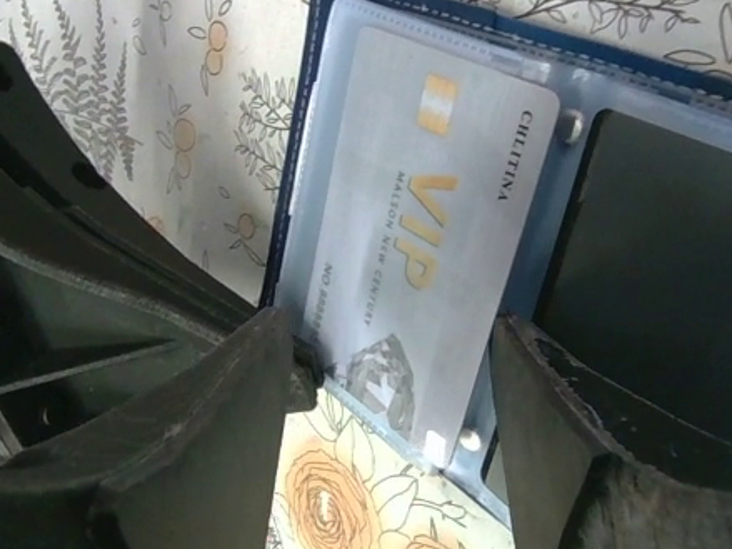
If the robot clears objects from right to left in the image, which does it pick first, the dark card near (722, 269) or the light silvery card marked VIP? the dark card
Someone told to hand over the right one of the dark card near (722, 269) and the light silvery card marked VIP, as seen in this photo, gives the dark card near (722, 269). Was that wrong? no
